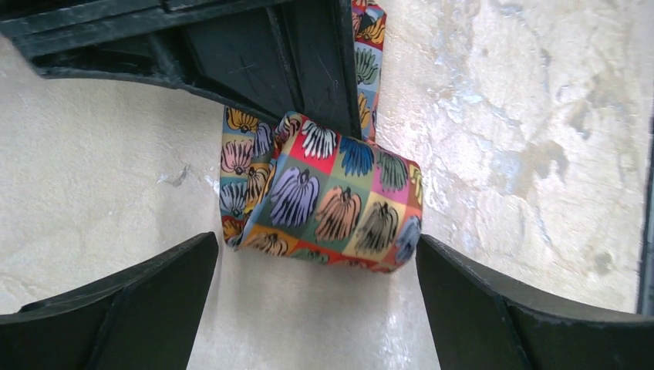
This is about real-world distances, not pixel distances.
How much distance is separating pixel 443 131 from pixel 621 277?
0.134m

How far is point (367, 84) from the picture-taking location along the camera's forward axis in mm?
170

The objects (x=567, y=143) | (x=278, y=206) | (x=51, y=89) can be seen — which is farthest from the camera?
(x=567, y=143)

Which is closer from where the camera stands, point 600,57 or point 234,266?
point 234,266

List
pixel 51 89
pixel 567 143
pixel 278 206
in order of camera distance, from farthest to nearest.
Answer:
pixel 567 143 → pixel 51 89 → pixel 278 206

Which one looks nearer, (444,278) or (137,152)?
(444,278)

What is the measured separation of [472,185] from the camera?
179mm

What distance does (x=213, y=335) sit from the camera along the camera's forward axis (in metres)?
0.160

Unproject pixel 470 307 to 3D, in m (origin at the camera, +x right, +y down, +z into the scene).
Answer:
(0.038, 0.033, 0.091)

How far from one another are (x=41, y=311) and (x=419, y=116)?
0.541 feet

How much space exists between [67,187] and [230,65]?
105 mm

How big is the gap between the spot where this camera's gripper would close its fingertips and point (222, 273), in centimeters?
5.1

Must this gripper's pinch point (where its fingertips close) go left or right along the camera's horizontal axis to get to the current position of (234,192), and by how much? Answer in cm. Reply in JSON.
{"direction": "left", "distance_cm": 3.7}

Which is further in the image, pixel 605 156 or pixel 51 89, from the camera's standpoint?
pixel 605 156

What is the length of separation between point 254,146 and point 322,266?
6.8 centimetres

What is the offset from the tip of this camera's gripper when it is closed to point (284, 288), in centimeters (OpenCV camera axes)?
(-1.6, 2.6, 1.7)

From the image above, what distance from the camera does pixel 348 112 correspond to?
132 mm

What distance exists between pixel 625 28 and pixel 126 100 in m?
0.279

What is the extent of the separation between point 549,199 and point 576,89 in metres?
0.066

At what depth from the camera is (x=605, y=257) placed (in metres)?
0.187

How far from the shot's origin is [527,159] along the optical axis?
0.183m

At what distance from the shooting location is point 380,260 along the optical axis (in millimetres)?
126

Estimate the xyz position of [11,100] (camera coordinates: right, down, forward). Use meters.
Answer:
(-0.148, -0.040, 0.153)

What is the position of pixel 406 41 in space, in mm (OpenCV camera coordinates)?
(40, -78, 177)

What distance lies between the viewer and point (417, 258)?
0.145 metres

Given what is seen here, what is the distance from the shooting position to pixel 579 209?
0.186m

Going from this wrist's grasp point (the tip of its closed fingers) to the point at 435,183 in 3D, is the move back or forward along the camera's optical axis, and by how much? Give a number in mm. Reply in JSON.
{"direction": "forward", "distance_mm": 28}
